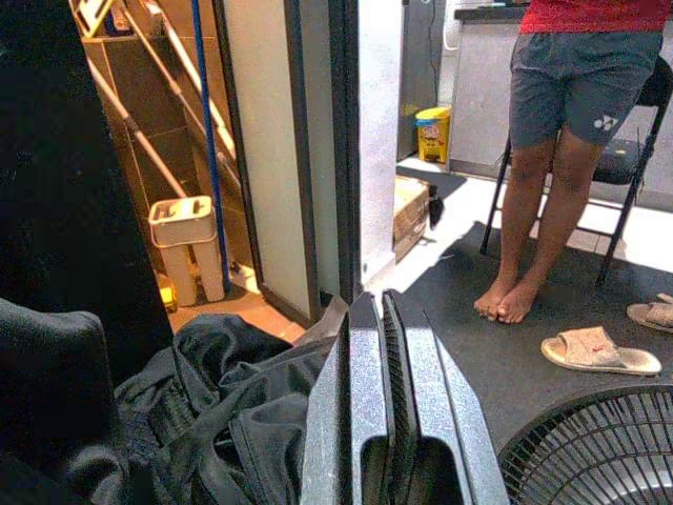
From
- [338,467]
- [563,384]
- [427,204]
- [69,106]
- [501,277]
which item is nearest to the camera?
[338,467]

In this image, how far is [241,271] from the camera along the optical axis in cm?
152.7

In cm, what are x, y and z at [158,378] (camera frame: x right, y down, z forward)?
(-17.6, 12.9, 42.1)

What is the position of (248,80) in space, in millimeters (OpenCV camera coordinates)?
(-208, -406, 1015)

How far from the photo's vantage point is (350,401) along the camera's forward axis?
2.82 inches

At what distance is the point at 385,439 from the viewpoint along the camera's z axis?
6.8 cm

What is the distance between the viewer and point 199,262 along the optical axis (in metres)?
1.335

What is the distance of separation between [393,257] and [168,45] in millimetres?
971

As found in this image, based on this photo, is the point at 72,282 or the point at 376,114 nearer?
the point at 72,282

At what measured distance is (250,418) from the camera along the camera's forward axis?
0.319 meters

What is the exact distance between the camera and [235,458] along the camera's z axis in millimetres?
303

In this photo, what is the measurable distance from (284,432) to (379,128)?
3.226ft

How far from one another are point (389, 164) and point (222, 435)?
104.4 centimetres

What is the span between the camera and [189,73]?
1.268 m

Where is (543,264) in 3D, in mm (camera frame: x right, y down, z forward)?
(633, 48, 1276)

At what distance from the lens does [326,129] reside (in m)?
1.045

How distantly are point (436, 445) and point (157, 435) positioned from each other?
1.174 feet

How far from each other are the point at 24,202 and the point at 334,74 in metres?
0.794

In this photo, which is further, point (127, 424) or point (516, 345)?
point (516, 345)

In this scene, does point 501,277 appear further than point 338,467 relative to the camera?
Yes

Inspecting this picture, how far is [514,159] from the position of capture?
49.41 inches

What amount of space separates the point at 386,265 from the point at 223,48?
80.6 cm

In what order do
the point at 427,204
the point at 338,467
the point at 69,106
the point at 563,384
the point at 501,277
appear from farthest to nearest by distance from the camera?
the point at 427,204, the point at 501,277, the point at 563,384, the point at 69,106, the point at 338,467
